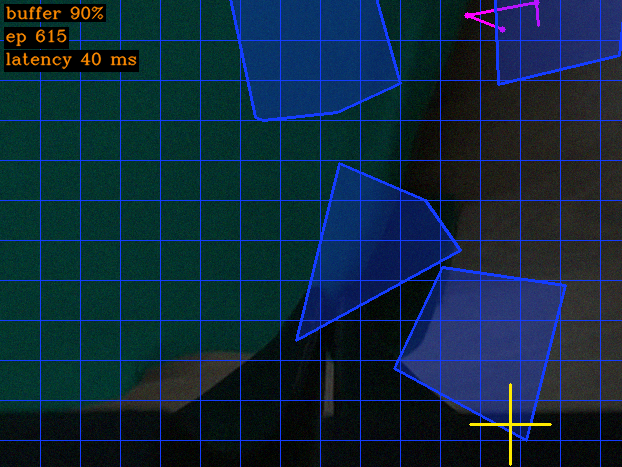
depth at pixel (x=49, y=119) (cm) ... 34.4
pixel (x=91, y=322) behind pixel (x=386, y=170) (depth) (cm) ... 10.7
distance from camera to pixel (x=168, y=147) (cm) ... 30.5
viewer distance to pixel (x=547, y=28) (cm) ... 21.7
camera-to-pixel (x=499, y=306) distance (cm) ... 24.7
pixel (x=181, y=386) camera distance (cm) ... 34.3
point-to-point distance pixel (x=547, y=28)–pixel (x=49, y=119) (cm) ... 25.4
